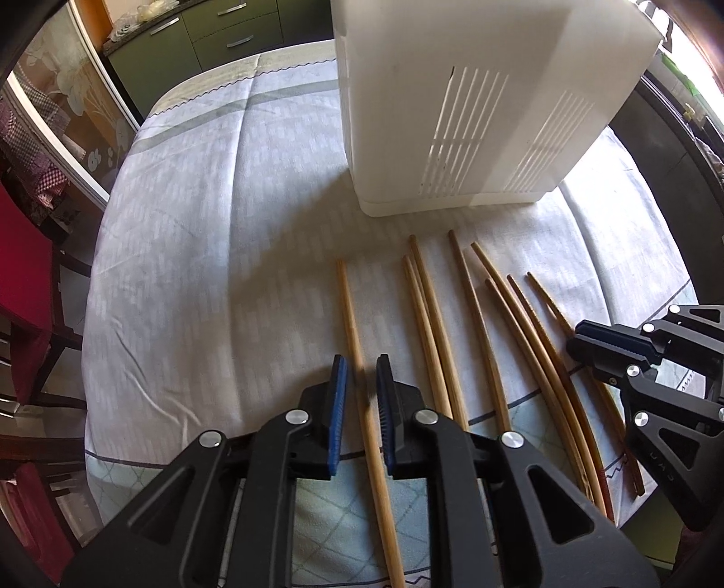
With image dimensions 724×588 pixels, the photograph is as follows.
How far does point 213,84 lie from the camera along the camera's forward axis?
0.219 m

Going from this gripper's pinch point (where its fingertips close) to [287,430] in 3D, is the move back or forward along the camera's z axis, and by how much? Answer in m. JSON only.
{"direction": "back", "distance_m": 0.061}

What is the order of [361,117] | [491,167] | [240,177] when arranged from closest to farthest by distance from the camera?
[361,117]
[491,167]
[240,177]

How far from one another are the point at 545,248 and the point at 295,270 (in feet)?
0.508

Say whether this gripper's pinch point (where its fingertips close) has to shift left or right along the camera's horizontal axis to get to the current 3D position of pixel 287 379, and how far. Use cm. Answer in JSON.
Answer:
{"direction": "left", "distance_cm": 3.4}

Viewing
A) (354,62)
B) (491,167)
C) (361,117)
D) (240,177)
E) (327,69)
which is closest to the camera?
(354,62)

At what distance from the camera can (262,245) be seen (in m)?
0.149

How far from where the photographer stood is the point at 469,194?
0.142 m

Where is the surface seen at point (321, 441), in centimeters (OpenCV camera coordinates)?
(-1.1, 4.1, 7.1)

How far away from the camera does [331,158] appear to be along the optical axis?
0.555 ft

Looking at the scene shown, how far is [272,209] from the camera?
0.157m

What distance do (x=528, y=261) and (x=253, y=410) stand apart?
0.175 metres

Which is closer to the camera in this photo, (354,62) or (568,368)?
(354,62)

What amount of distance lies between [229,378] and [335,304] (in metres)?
0.067

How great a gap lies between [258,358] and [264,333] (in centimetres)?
1.3

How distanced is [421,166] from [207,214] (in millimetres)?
135

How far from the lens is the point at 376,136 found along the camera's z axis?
0.308 feet

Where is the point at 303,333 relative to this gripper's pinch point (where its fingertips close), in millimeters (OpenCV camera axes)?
(-27, -17, 4)

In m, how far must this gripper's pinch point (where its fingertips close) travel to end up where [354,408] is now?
0.019

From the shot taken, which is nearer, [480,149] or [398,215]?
[480,149]

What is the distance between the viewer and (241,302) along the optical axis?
5.47 inches

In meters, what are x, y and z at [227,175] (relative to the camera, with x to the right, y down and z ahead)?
(-0.093, -0.085, 0.167)

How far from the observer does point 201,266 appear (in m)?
0.146

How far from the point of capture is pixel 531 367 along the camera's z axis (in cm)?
12.7

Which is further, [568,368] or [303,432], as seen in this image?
[568,368]

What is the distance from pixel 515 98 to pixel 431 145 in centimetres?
4.2

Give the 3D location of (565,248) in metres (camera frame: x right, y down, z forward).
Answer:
(0.140, -0.033, 0.150)
